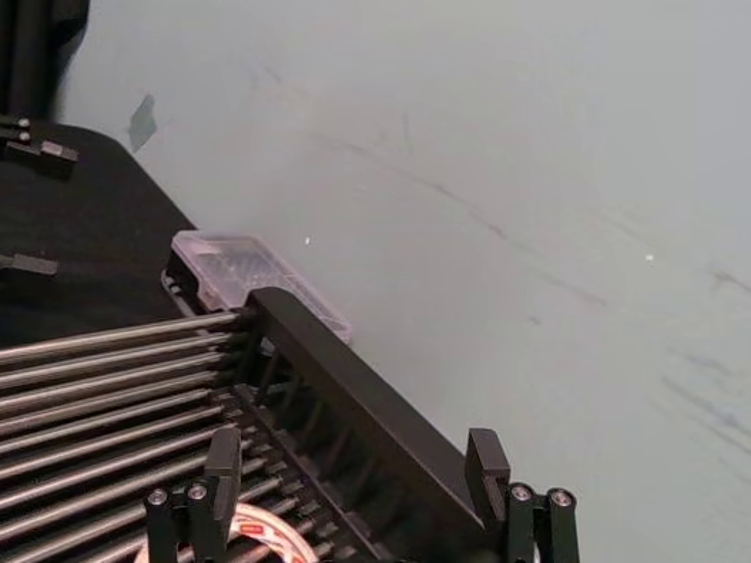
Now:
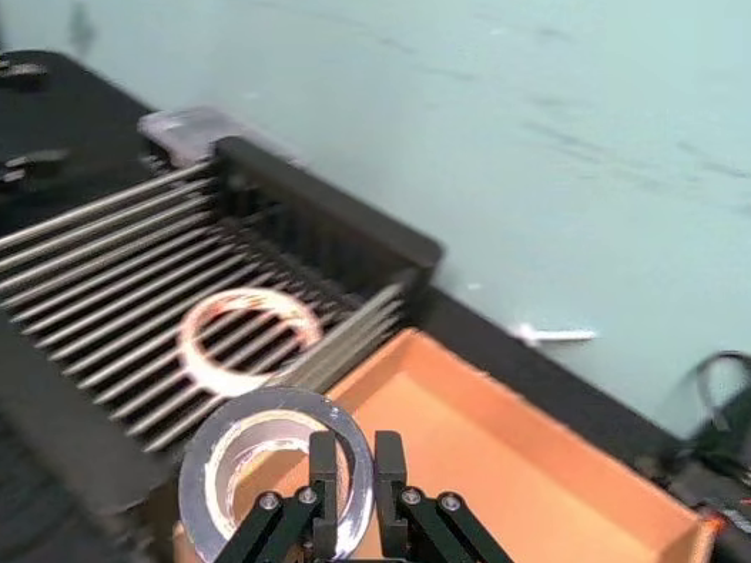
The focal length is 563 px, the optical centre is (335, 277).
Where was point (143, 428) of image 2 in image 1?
out of view
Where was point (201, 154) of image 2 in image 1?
[233, 301]
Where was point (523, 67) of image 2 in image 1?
[677, 310]
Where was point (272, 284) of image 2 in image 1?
[277, 498]
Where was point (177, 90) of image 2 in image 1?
[223, 209]
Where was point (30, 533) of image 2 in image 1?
out of view
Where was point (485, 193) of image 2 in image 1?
[583, 447]
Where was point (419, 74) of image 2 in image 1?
[526, 277]
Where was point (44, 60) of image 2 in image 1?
[94, 141]
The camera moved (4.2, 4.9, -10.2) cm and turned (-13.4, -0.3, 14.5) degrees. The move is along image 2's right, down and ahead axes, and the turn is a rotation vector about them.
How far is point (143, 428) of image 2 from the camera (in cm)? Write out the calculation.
Match in image 1: out of view, so can't triangulate
Estimated depth ≈ 33.7 cm
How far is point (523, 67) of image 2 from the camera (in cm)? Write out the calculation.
Match in image 1: (677, 310)
Lens distortion: small
With the camera's turn undone = (677, 310) rotated by (13.4, 0.3, -14.5) degrees = (672, 87)
Disparity in x = 672 - 523 = 149 px
Pixels from centre = 672 - 335 = 337 px
Depth = (focal length · move right - pixels from centre · move ahead) / disparity = (563 · 4.2 - 337 · (-10.2)) / 149 = (2364.6 - (-3437.4)) / 149 = 5802 / 149 = 38.9 cm
